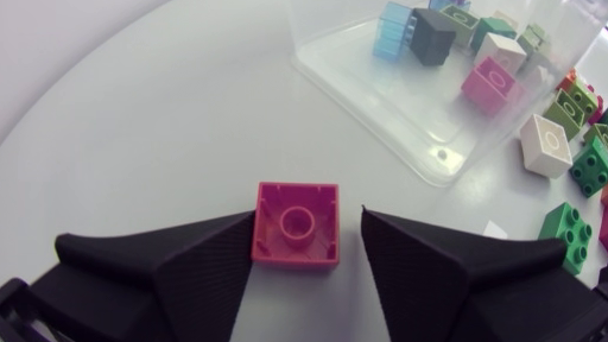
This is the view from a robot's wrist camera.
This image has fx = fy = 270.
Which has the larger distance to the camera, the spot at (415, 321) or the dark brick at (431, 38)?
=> the dark brick at (431, 38)
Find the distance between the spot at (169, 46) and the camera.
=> 19.3 centimeters
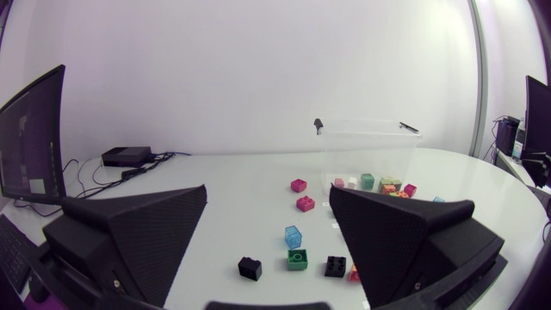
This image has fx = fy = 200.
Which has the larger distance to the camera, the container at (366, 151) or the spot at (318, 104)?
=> the spot at (318, 104)
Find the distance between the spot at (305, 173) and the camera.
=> 62.4 centimeters
